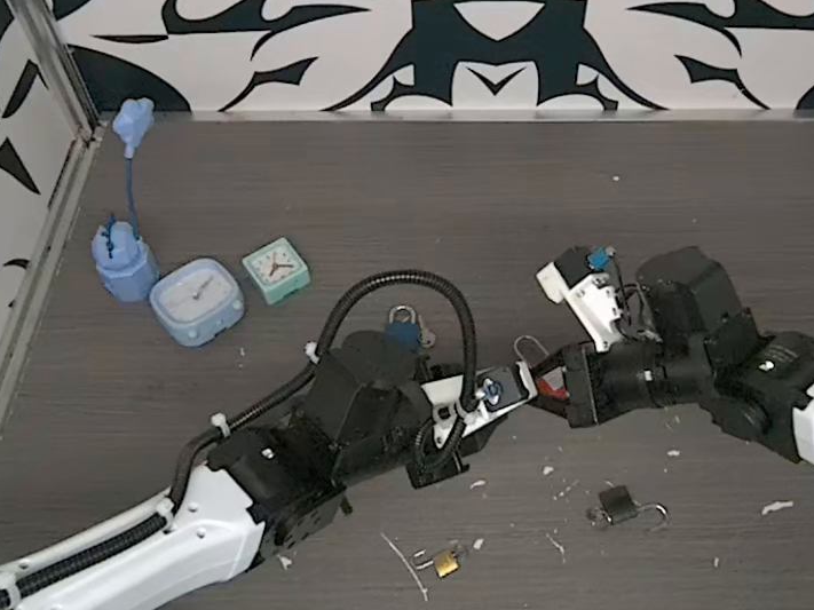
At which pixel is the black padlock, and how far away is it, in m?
(617, 504), 0.885 m
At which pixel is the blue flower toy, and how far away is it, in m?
(126, 269), 0.999 m
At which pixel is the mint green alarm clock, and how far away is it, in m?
(277, 266), 1.049 m
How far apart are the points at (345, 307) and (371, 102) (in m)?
0.711
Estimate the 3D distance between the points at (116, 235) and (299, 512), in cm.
52.3
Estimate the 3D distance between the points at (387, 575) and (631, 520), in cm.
25.0
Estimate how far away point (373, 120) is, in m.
1.275
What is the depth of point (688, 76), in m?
1.250
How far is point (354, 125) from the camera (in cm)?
124.8
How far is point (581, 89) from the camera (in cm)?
124.7
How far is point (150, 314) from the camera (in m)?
1.001
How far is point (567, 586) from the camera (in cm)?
84.4
